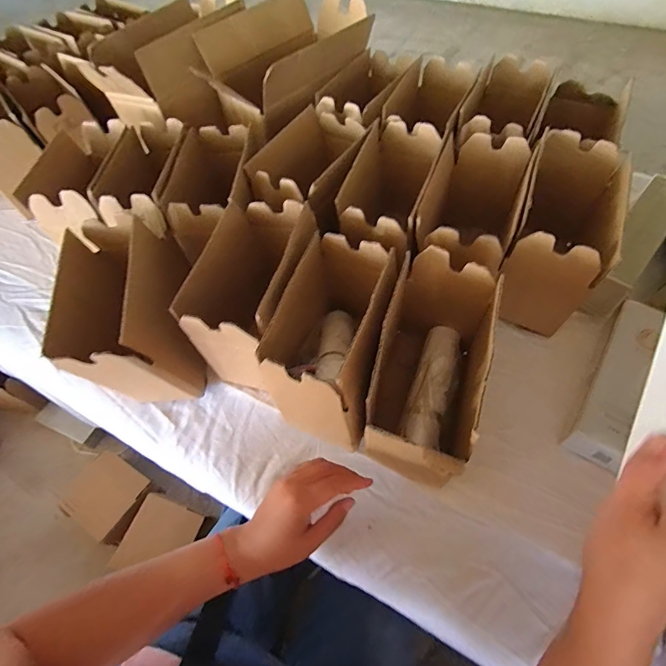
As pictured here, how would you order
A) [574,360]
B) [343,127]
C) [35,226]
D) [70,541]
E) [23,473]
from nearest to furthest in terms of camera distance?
[574,360]
[343,127]
[35,226]
[70,541]
[23,473]

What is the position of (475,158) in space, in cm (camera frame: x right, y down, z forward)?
(20.0, -24.5, 56.2)

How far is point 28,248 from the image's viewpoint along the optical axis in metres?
0.789

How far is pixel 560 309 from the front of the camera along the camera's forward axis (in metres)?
0.512

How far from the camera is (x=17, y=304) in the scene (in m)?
0.712

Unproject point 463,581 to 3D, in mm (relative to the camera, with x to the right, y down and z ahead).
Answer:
(133, 253, 407)

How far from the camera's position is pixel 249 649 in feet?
1.557

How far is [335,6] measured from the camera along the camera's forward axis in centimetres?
74.5

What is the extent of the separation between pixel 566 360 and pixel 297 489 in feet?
1.291

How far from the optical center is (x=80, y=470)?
4.239 feet

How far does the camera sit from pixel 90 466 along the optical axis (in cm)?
130.2

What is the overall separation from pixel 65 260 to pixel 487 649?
632mm

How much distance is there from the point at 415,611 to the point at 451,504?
0.368 ft

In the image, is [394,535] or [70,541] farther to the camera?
[70,541]

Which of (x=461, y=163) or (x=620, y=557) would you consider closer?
(x=620, y=557)

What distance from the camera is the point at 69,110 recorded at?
74.7 centimetres

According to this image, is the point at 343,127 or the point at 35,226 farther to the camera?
the point at 35,226

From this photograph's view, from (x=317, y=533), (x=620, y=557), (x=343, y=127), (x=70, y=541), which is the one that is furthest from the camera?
(x=70, y=541)

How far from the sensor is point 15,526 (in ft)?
3.838

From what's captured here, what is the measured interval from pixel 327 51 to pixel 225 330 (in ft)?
1.651

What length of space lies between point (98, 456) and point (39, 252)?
793mm

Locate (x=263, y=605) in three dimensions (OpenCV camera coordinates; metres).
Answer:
(-0.091, 0.356, 0.524)

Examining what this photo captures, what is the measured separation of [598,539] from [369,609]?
360mm
